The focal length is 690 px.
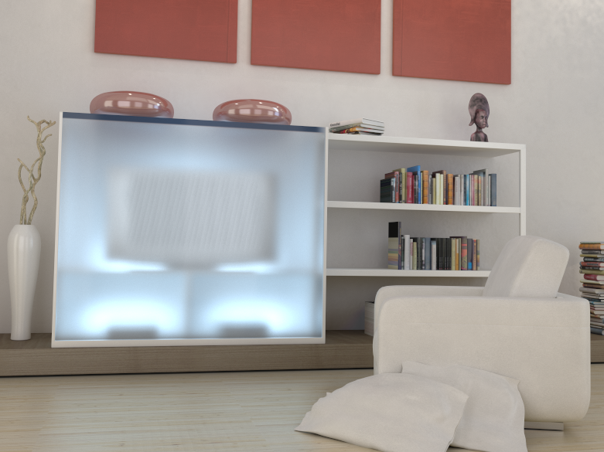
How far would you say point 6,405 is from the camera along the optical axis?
10.7 feet

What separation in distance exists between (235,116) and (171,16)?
102 cm

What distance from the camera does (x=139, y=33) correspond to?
4.77 meters

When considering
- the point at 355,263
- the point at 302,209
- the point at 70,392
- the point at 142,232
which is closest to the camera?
the point at 70,392

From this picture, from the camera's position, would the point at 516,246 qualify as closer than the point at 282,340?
Yes

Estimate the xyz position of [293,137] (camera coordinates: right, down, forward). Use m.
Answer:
(-0.06, -0.57, 4.38)

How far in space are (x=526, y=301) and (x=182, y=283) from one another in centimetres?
207

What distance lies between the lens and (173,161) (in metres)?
4.18

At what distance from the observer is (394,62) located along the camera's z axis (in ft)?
17.3

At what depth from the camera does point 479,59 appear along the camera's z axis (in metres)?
5.46

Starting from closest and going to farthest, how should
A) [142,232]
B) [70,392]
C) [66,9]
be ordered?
[70,392]
[142,232]
[66,9]

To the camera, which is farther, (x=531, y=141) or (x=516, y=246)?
(x=531, y=141)

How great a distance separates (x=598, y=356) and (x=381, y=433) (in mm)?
2801

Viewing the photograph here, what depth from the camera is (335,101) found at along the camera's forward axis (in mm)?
5179

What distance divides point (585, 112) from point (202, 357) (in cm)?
377

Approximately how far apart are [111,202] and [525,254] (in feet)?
7.74

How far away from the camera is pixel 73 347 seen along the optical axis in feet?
13.1

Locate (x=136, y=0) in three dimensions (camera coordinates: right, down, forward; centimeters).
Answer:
(-117, -160, 477)

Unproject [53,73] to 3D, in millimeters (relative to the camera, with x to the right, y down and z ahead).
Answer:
(-1714, -1052, 4650)

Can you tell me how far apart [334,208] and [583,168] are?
85.8 inches

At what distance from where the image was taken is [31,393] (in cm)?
351

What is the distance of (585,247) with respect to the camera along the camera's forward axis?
537cm

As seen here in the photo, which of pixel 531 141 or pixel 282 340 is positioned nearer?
pixel 282 340
